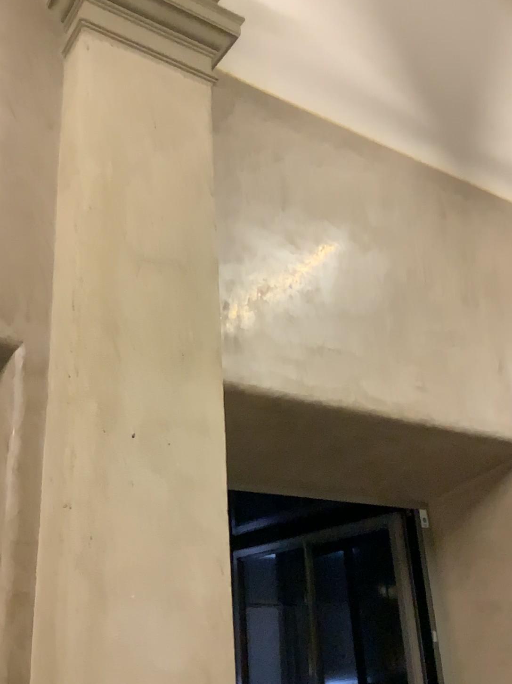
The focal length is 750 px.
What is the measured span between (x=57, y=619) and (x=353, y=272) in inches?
80.0

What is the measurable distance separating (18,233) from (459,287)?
2265 millimetres

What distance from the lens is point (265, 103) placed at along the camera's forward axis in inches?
136

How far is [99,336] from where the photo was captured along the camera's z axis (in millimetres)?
2237

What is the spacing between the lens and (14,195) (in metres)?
2.50

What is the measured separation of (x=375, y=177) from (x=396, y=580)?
6.67ft

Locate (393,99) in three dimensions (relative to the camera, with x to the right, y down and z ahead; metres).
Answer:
(0.74, -1.31, 4.10)

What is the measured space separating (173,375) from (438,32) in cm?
341

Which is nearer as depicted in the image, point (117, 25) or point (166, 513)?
point (166, 513)

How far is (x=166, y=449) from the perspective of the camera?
226cm

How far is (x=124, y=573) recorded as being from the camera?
202 cm

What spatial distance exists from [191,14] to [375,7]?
185cm

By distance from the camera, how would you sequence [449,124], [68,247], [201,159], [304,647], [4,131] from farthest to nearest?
1. [304,647]
2. [449,124]
3. [201,159]
4. [4,131]
5. [68,247]

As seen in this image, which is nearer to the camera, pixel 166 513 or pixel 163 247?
pixel 166 513

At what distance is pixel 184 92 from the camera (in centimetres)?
288

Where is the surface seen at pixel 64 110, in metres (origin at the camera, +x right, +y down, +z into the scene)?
(-0.66, -0.80, 2.58)

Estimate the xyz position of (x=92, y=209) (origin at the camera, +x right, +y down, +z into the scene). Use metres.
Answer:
(-0.53, -0.43, 2.40)

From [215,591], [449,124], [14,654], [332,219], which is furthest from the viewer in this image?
[449,124]

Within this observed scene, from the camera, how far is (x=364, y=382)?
316 cm

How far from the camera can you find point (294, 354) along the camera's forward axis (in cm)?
298

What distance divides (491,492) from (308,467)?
102 cm

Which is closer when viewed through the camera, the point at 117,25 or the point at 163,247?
the point at 163,247

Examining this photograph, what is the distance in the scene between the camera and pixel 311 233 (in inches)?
130
